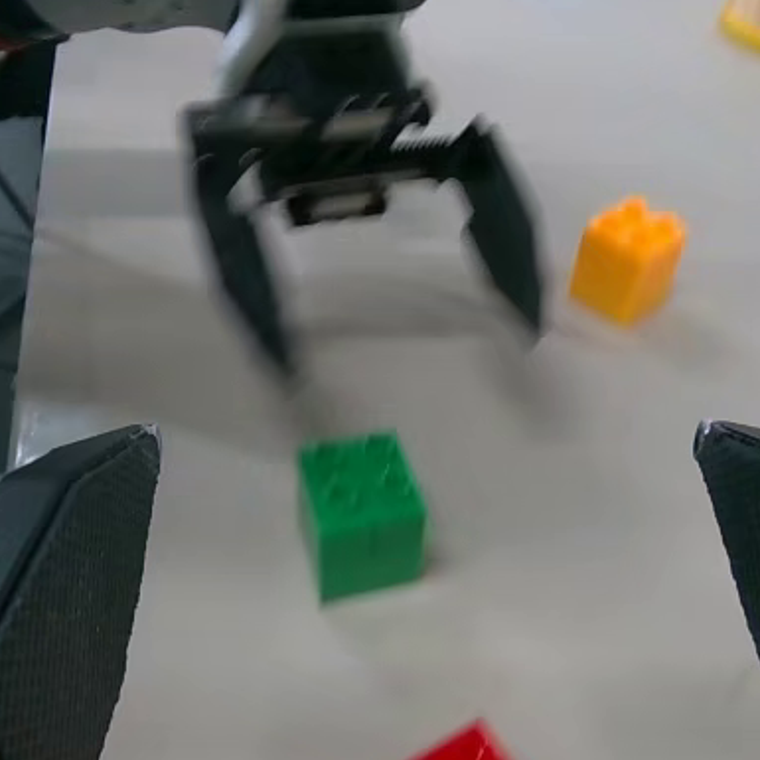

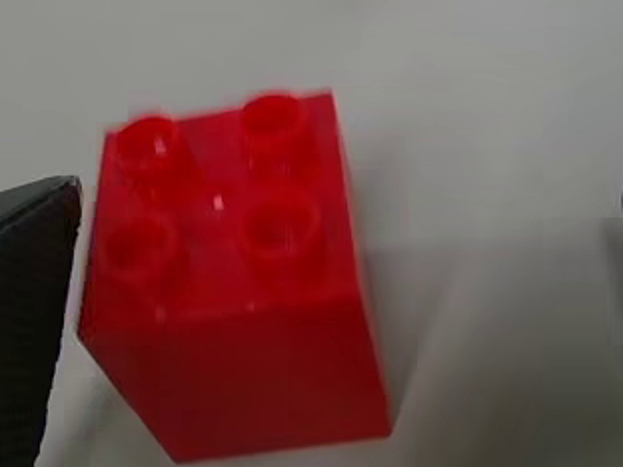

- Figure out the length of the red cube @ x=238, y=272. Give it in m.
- around 0.044 metres
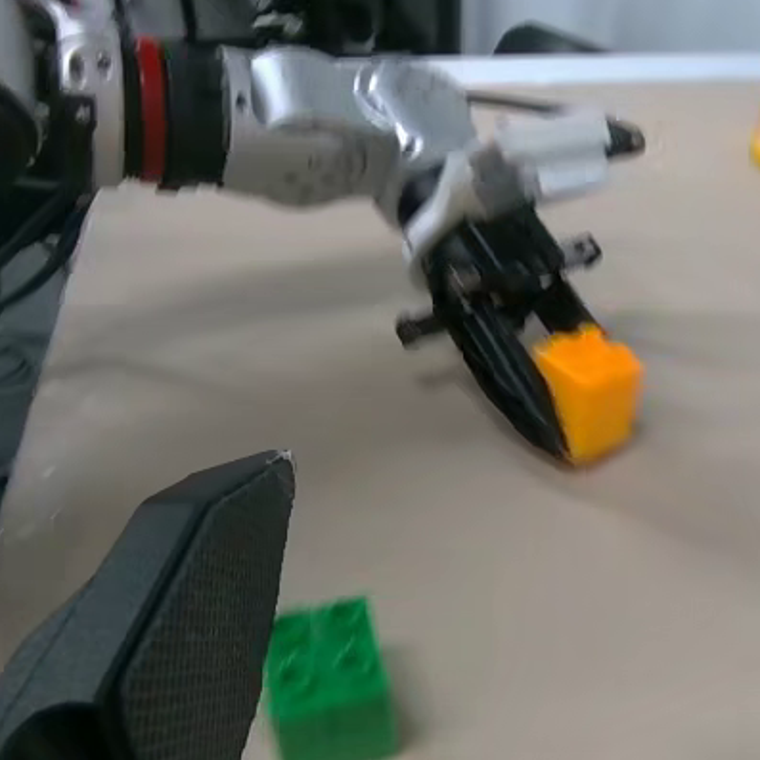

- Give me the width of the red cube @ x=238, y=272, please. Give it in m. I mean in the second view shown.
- Just about 0.031 metres.
